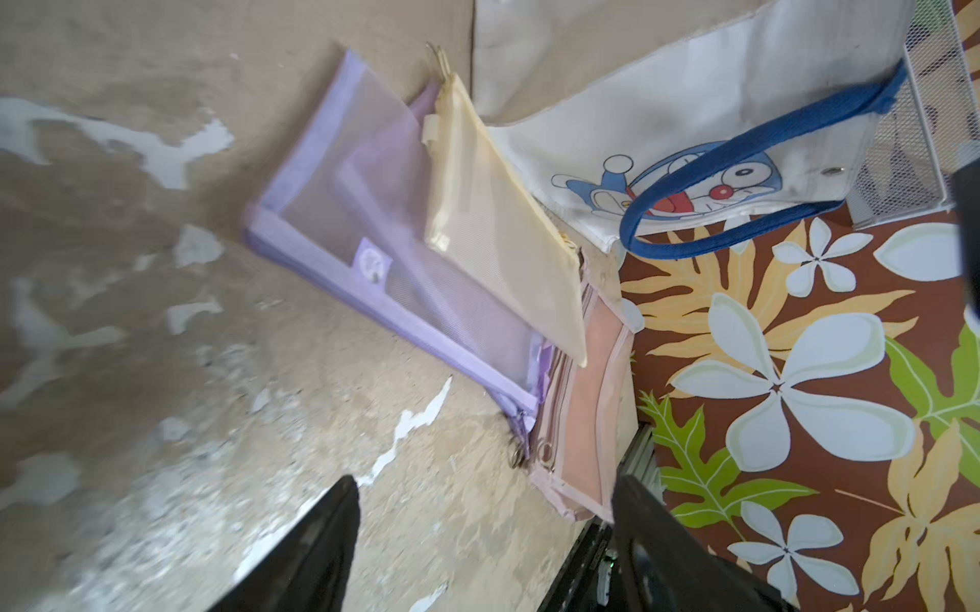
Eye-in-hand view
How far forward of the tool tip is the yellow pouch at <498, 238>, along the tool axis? 16.3 cm
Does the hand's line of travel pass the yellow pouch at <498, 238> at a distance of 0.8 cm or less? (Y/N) N
